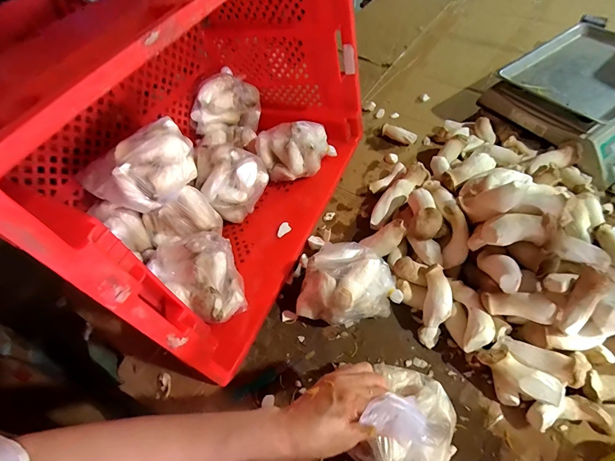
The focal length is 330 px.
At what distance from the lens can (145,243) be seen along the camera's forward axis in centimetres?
56.2

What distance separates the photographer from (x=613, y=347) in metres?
0.488

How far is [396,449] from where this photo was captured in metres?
0.356

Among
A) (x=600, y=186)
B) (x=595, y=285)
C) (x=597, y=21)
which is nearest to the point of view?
(x=595, y=285)

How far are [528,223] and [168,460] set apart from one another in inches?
21.46

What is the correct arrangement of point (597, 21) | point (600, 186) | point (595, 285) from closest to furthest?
point (595, 285)
point (600, 186)
point (597, 21)

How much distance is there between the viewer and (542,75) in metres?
0.710

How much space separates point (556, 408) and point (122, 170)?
65.4 centimetres

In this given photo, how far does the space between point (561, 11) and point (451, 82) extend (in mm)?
567

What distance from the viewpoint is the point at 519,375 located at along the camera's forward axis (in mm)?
438

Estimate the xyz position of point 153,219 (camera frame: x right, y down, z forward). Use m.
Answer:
(-0.254, -0.017, 0.548)

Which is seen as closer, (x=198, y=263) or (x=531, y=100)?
(x=198, y=263)

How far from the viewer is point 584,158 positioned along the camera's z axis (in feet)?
2.108

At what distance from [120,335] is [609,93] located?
102.3 cm

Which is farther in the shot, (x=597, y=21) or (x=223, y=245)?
(x=597, y=21)

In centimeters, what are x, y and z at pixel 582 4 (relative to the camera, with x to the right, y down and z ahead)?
(88.9, -73.3, 108.0)

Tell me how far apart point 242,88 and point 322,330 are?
52.4cm

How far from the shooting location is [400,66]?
0.937 meters

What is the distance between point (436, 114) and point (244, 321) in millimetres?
674

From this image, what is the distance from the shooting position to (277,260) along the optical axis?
0.605 m

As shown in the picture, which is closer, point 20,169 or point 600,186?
point 20,169

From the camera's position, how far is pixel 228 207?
625mm

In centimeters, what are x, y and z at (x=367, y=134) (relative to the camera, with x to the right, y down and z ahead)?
(14.3, -22.8, 79.0)
